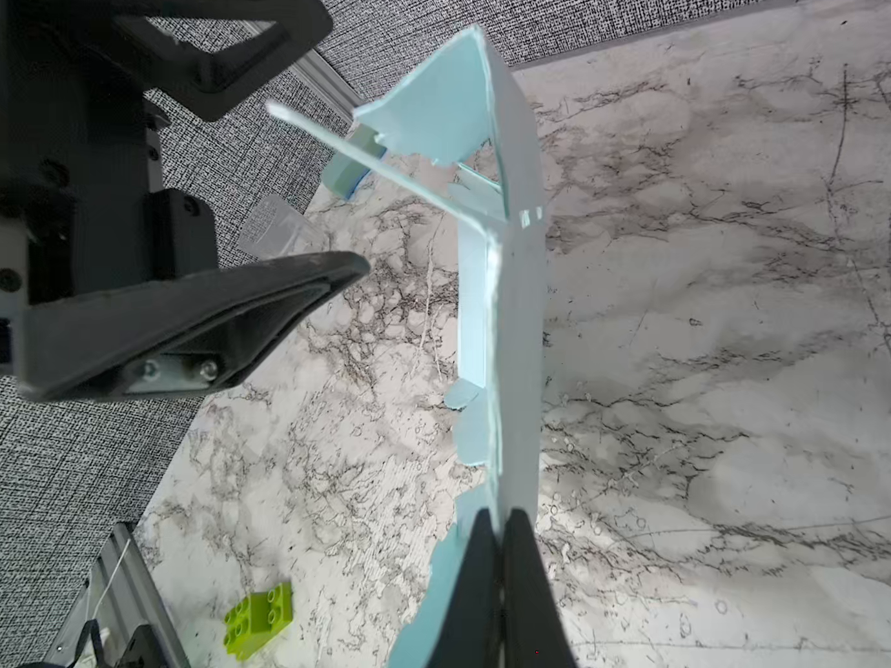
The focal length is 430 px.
- Camera-to-lime-green toy brick range?
- 37.8 cm
- What gripper opening do I need for the lime-green toy brick?
- 4.2 cm
